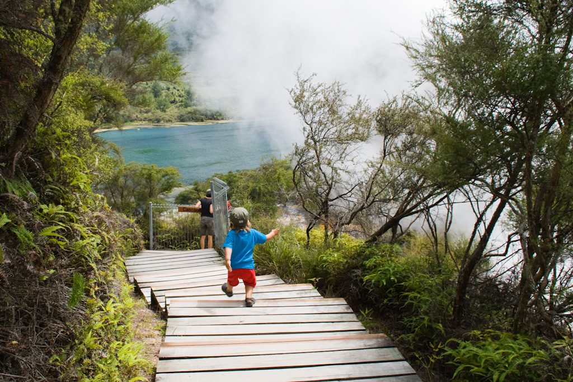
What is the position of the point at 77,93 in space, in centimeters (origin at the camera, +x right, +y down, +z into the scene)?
(-309, -145, 624)

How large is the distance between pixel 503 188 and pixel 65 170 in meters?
4.16

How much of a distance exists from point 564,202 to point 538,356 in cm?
145

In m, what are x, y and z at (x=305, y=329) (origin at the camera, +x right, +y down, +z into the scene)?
(0.18, 1.27, 3.87)

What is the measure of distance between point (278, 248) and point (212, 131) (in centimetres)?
2470

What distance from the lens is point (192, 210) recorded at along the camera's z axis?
426 inches

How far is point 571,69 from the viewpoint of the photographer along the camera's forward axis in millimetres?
3201

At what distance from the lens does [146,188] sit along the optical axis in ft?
49.2

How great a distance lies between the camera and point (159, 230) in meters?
13.1

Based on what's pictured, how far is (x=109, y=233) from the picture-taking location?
173 inches

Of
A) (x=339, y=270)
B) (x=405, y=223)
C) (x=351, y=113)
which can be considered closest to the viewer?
(x=339, y=270)

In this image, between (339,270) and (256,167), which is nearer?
(339,270)

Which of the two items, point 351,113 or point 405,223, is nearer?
point 351,113

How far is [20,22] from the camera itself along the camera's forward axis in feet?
10.8

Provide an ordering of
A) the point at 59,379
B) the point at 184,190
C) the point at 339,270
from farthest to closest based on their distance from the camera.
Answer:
the point at 184,190 → the point at 339,270 → the point at 59,379

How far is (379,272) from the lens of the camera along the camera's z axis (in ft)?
17.4

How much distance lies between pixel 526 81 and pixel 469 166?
3.09 feet

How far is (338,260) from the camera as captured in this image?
586cm

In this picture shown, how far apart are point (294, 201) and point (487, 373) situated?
8.95 m

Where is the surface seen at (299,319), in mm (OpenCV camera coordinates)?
(121, 1238, 4059)

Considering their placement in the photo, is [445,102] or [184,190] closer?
[445,102]

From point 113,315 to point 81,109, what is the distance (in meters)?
3.76

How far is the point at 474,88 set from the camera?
11.5 ft
